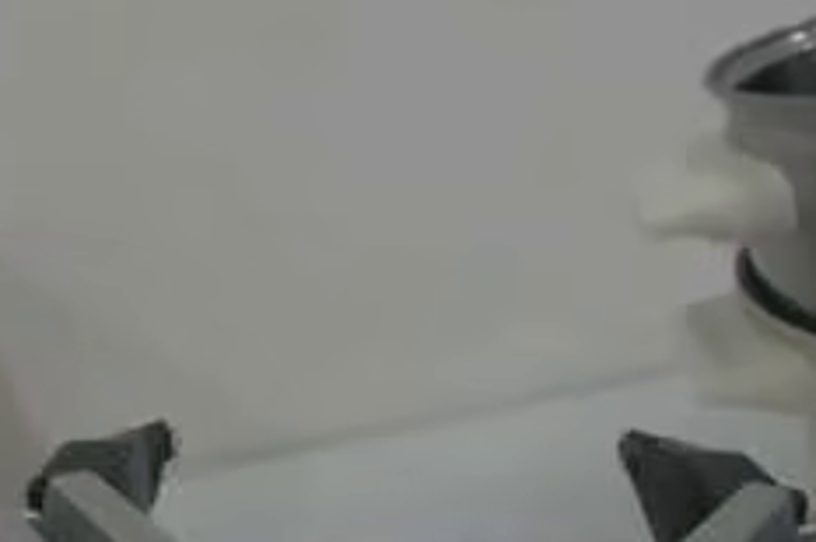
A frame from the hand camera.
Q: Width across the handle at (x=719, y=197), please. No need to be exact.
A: 5cm wide.
